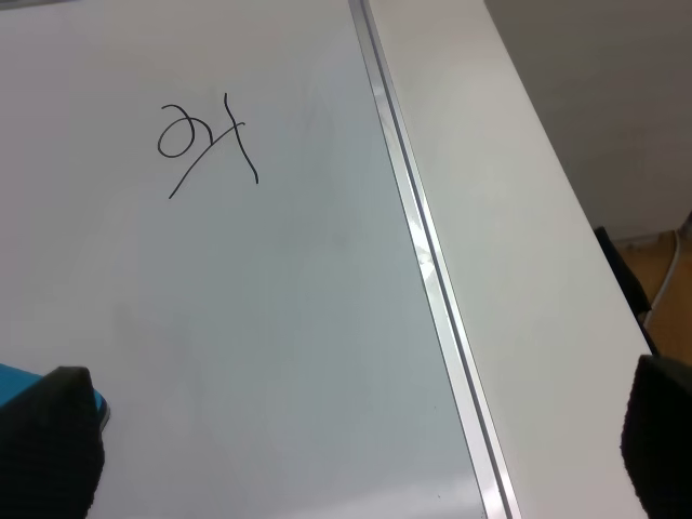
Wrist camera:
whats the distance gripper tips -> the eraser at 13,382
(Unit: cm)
roughly 35.6 cm

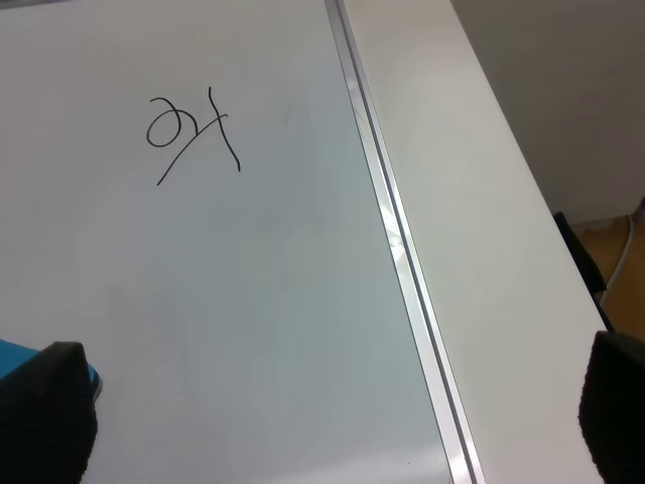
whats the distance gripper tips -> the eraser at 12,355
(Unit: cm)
roughly 35.9 cm

